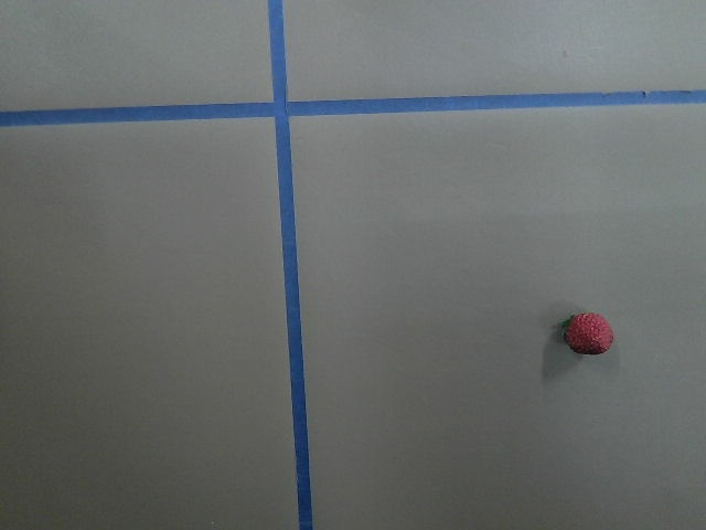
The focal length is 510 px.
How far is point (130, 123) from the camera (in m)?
0.348
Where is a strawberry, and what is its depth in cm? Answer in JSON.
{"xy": [587, 330], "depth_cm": 35.7}
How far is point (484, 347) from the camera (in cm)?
37.7
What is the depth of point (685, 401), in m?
0.392
